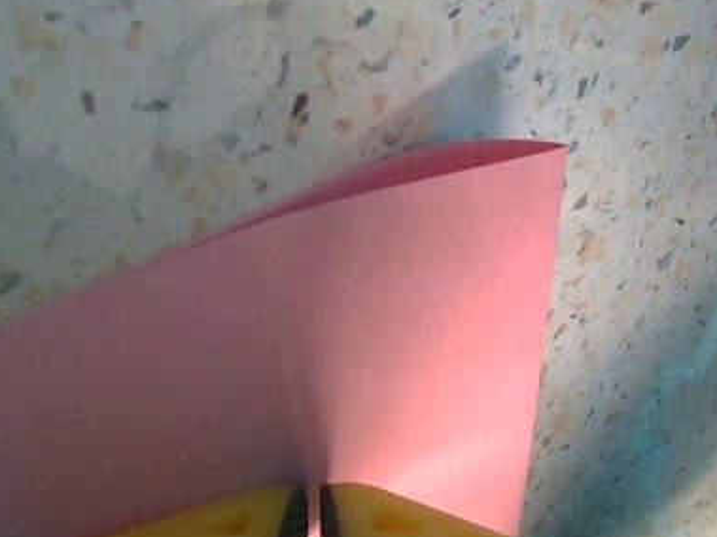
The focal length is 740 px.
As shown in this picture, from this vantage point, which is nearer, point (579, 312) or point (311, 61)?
point (311, 61)

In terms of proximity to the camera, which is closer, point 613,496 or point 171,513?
point 171,513

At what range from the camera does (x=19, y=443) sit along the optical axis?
6.5cm

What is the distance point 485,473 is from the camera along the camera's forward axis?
12.0 centimetres

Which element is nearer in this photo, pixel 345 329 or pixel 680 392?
pixel 345 329

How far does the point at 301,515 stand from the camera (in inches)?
3.44

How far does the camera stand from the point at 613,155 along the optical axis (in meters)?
0.107

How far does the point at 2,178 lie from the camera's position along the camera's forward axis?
54 mm

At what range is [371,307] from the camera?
8.7cm

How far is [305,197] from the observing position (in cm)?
7.4

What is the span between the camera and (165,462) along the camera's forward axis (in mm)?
76

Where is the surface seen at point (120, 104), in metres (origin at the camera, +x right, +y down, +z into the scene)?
(-0.019, -0.013, 0.058)

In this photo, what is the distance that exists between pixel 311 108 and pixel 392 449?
0.165 feet

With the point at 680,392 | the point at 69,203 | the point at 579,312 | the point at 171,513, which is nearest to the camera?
the point at 69,203

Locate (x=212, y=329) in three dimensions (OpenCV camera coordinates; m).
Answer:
(-0.015, 0.006, 0.074)

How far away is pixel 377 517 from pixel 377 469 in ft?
0.072

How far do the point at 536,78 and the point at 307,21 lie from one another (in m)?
0.035

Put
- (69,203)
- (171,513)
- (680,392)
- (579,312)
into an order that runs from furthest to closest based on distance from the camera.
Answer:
(680,392) > (579,312) > (171,513) > (69,203)

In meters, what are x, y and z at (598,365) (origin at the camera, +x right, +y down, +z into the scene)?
(0.041, 0.017, 0.130)

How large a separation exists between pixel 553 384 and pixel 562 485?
28mm

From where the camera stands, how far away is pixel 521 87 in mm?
89

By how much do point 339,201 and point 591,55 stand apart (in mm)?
41

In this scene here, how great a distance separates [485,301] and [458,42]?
3.6 cm
